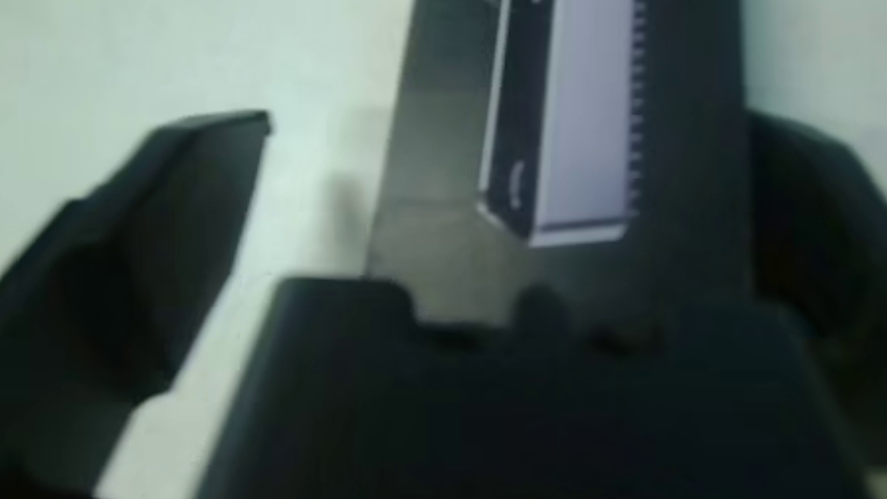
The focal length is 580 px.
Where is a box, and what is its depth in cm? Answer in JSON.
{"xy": [531, 80], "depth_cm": 10.7}
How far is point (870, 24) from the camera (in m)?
0.148
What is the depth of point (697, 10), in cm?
10.7
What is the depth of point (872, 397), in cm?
7.0
